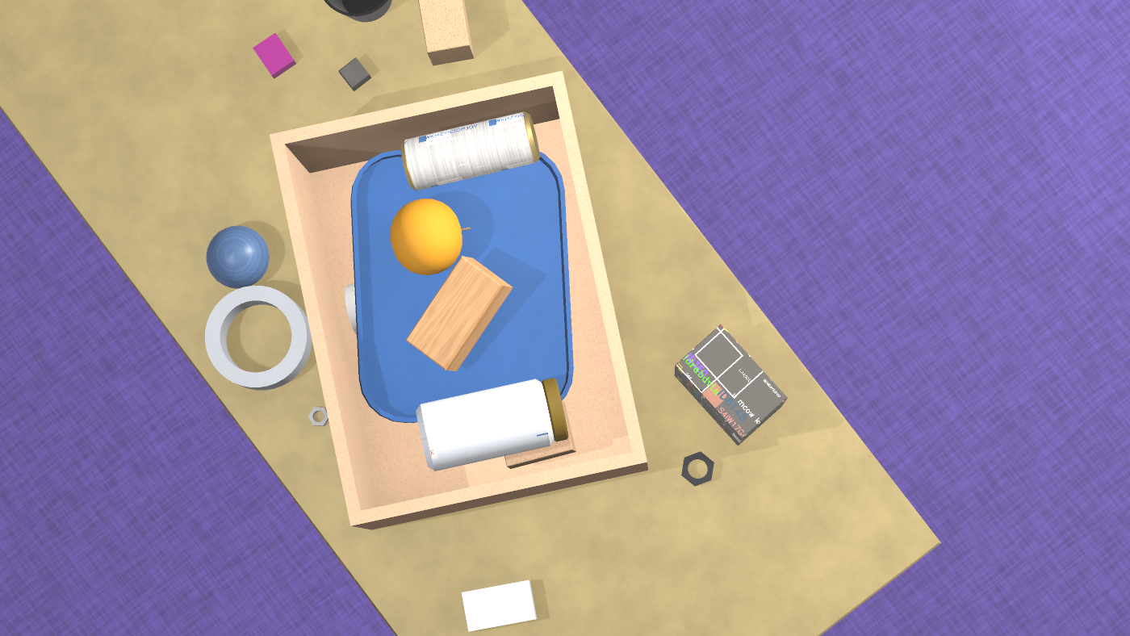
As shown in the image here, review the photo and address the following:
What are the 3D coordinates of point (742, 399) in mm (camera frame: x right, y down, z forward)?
(179, 82, 3056)

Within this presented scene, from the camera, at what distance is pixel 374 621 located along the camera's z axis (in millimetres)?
3918

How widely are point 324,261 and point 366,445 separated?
0.201 m

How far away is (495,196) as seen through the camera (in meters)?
3.128

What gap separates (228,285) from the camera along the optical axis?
10.505ft

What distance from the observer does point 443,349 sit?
3.062 meters

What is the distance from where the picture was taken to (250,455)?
394.2cm

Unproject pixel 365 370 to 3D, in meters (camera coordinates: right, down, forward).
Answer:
(-0.204, 0.054, 3.101)

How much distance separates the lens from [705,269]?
3230 mm

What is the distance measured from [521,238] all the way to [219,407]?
36.86 inches

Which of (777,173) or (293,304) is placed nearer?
(293,304)

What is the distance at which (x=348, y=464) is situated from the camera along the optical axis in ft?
9.853

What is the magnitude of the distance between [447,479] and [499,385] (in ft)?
0.503

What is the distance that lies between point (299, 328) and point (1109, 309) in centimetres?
122.7

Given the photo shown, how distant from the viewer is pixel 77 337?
3.962 meters

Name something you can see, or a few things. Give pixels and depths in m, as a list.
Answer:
- can (470,151): 3.045 m
- nut (707,462): 3.195 m

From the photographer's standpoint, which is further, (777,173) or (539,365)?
(777,173)
